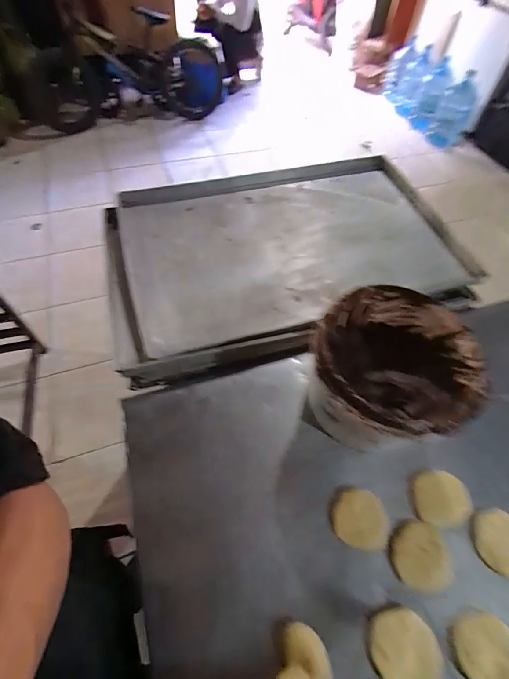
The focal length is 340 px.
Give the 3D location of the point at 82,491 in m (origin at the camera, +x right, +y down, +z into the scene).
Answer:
(-0.616, 0.543, 1.217)

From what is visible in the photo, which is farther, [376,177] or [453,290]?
[376,177]

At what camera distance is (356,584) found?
0.45m

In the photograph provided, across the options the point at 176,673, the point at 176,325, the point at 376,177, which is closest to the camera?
the point at 176,673

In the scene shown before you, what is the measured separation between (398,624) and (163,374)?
0.47 m

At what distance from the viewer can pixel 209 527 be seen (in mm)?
485

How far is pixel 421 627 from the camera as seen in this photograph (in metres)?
0.40

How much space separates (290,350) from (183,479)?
282mm

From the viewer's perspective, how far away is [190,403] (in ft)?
1.86

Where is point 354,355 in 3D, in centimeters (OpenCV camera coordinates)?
(17.4, 2.7, 59.6)

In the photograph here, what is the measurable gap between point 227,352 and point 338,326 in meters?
0.19

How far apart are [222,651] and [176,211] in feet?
2.59

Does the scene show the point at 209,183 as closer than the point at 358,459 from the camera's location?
No

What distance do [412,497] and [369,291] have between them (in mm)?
311

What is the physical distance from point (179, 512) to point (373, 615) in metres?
0.28

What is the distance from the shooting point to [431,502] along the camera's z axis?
49.4 cm

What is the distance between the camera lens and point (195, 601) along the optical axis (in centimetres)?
43.5

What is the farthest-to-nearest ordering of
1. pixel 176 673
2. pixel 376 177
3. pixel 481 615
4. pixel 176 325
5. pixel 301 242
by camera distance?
1. pixel 376 177
2. pixel 301 242
3. pixel 176 325
4. pixel 481 615
5. pixel 176 673

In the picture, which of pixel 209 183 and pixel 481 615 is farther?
pixel 209 183

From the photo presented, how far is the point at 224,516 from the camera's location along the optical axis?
49.3cm

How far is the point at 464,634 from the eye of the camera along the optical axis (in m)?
0.42

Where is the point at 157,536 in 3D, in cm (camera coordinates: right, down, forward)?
(-13.4, 27.1, 46.9)

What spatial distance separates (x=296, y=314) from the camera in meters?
0.66
